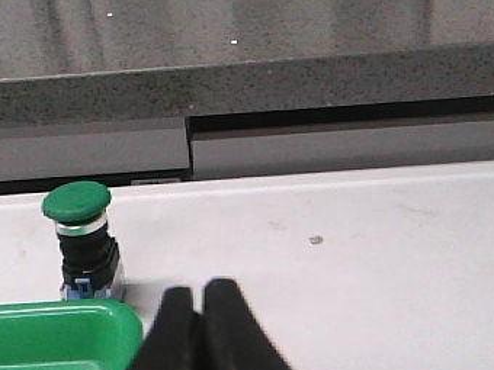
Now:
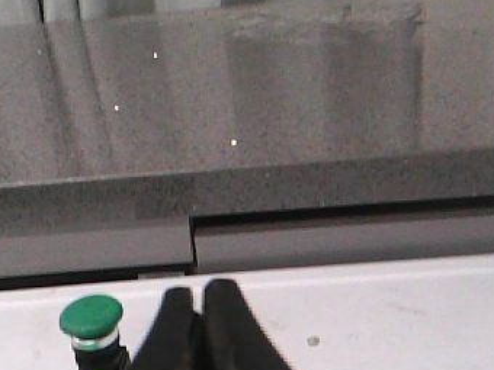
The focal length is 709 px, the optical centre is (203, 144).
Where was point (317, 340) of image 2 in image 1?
[320, 239]
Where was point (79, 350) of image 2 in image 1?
[64, 236]
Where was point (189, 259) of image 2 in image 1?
[186, 164]
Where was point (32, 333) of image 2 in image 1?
[18, 233]
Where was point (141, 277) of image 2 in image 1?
[134, 184]
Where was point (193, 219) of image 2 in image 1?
[190, 121]
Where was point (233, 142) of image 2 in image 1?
[233, 42]
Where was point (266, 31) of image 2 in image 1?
out of view
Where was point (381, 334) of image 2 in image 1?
[388, 234]
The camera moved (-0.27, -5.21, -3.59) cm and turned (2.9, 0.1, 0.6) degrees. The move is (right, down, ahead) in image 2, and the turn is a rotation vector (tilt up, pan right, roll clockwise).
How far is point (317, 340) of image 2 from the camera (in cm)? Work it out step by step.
In image 1: (320, 239)
Lens distortion: small
Without the rotation = (320, 239) rotated by (-2.9, -0.1, -0.6) degrees = (321, 275)
Shift in y = 275 − 340 = -65 px
Pixels from centre = 275 − 144 = 131 px
Depth = (focal length × move down − pixels from centre × move ahead) ÷ shift = (709 × (-5.21) − 131 × (-3.59)) ÷ (-65) = (-3693.89 − (-470.29)) ÷ (-65) = -3223.6 ÷ (-65) = 49.6 cm
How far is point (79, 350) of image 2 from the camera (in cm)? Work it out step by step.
In image 1: (64, 236)
Lens distortion: small
Without the rotation = (64, 236) rotated by (-2.9, -0.1, -0.6) degrees = (63, 274)
Shift in y = 274 − 350 = -76 px
Pixels from centre = 274 − 144 = 130 px
Depth = (focal length × move down − pixels from centre × move ahead) ÷ shift = (709 × (-5.21) − 130 × (-3.59)) ÷ (-76) = (-3693.89 − (-466.7)) ÷ (-76) = -3227.19 ÷ (-76) = 42.5 cm
